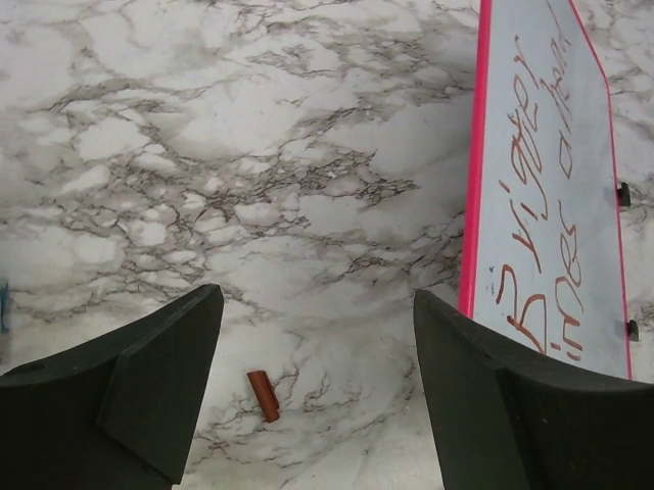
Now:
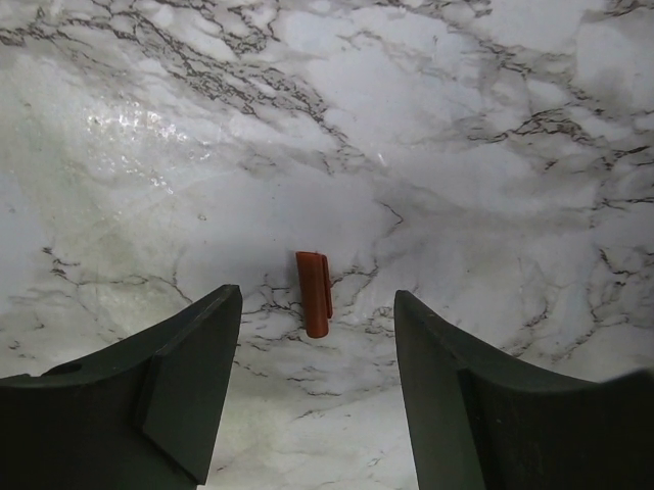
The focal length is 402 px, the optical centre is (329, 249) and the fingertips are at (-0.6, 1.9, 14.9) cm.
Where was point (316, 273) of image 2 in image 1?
[261, 382]
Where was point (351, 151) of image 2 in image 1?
[262, 310]
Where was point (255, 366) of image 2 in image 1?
[242, 457]
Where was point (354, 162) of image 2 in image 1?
[265, 315]
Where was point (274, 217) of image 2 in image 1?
[229, 359]
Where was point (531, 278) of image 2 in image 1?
[394, 346]
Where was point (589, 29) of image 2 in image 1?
[363, 214]
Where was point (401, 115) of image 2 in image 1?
[282, 284]
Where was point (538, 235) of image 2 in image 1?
[385, 321]
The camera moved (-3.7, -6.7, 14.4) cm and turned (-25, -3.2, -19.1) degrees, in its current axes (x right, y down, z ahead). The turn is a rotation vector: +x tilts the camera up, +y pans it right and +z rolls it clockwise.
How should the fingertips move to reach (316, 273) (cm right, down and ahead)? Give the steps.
Match in image 1: (261, 382)
Lens distortion: small
Without the rotation = (261, 382) rotated by (25, 3.2, 19.1) degrees = (276, 180)
Shift in y = 180 - 273 = -93 px
Pixels from centre = 180 - 249 = -69 px
Depth = (focal length * move down - pixels from centre * move ahead) / shift = (402 * (-6.7) - (-69) * 14.4) / (-93) = (-2693.4 - (-993.6)) / (-93) = -1699.8 / (-93) = 18.3 cm
Right of the camera = (x - centre x) * depth / focal length = (316 - 329) * 18.3 / 402 = -0.6 cm
Down from the camera = (y - centre y) * depth / focal length = (273 - 249) * 18.3 / 402 = 1.1 cm
Offset = (right, down, depth) - fingertips = (-0.6, 1.1, 18.3) - (-0.6, 1.9, 14.9) = (0.0, -0.8, 3.4) cm
Would the fingertips close on that exact spot? no
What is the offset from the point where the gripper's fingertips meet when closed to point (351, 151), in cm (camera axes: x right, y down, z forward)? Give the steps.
Match in image 1: (262, 310)
Lens distortion: small
Without the rotation = (262, 310) rotated by (25, 3.2, 19.1) degrees = (296, 111)
Shift in x = 296 - 351 = -55 px
Pixels from centre = 296 - 329 = -33 px
Depth = (focal length * move right - pixels from centre * move ahead) / shift = (402 * (-3.7) - (-33) * 14.4) / (-55) = (-1487.4 - (-475.2)) / (-55) = -1012.2 / (-55) = 18.4 cm
Right of the camera = (x - centre x) * depth / focal length = (351 - 329) * 18.4 / 402 = 1.0 cm
Down from the camera = (y - centre y) * depth / focal length = (151 - 249) * 18.4 / 402 = -4.5 cm
Offset = (right, down, depth) - fingertips = (1.0, -4.5, 18.4) - (-0.6, 1.9, 14.9) = (1.6, -6.4, 3.5) cm
Would the fingertips close on that exact spot? no
